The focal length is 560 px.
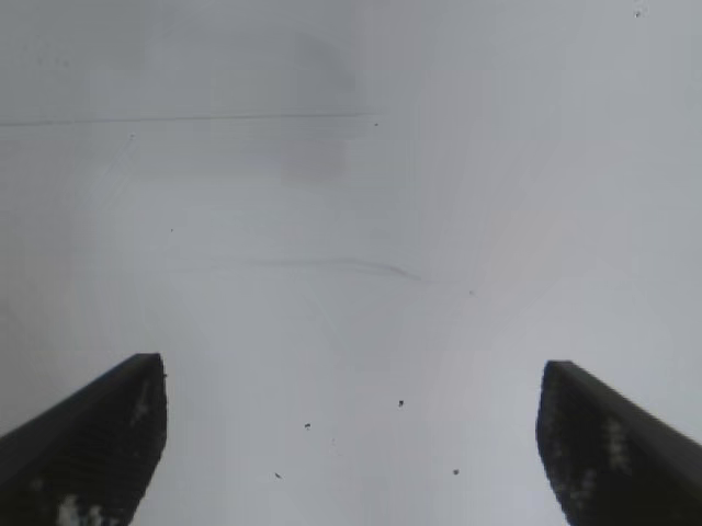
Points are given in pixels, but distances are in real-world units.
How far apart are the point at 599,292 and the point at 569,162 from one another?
0.066 m

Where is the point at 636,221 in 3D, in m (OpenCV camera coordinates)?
(0.140, -0.014, 0.282)

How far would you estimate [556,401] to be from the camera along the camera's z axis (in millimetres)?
113

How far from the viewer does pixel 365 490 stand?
0.292 meters

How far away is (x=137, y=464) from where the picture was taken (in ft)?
0.351

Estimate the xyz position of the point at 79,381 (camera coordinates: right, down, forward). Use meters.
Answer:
(-0.141, 0.067, 0.291)

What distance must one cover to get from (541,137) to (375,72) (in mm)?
88

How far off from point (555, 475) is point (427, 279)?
17.3 centimetres

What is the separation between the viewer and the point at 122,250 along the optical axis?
0.942ft

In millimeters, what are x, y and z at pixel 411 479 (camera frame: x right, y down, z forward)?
(29, 118, 291)

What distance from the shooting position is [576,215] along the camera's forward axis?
0.282 metres

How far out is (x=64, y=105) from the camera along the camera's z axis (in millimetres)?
284

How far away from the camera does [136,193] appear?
0.937ft

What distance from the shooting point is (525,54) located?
0.913 ft

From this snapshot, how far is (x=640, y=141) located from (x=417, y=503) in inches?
8.41

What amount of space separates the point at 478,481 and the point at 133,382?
9.19 inches

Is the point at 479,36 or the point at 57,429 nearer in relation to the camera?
the point at 57,429

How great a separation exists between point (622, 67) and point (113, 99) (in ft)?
0.826

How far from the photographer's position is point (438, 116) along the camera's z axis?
281 mm

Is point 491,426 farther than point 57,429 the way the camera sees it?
Yes
